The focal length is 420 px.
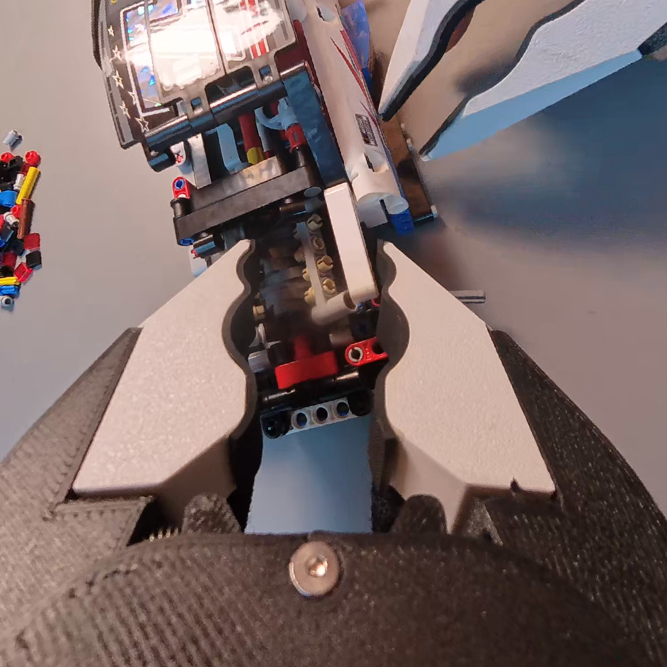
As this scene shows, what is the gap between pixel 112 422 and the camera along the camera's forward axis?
0.073m

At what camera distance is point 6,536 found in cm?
5.9

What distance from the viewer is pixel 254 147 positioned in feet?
0.465

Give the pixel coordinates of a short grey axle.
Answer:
(468,295)

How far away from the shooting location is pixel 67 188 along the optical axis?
0.223 metres

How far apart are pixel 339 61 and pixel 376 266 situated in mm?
74

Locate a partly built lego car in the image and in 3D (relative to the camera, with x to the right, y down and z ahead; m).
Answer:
(219, 46), at (-0.036, -0.090, 0.118)

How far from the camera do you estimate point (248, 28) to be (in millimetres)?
116

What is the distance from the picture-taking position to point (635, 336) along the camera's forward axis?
0.147 meters

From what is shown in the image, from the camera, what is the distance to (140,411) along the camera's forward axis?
0.075 metres

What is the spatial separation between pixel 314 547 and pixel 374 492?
0.114 meters

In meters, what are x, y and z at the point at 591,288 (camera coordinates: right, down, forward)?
(0.091, -0.018, 0.151)

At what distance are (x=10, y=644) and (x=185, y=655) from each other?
0.019 m

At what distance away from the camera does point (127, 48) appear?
0.426ft

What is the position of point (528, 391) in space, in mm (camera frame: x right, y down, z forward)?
(37, 10, 83)
